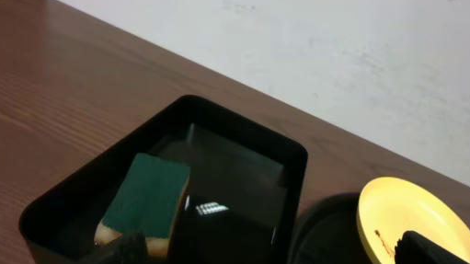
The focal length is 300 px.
Input: If the hand sits mid-frame, which side of it, right or left, has less room to spare because of the sponge?
Output: left
Input: If you push the sponge sideways from its left side, as seen from the camera, does it move toward the gripper or away from the gripper?
Output: toward the gripper
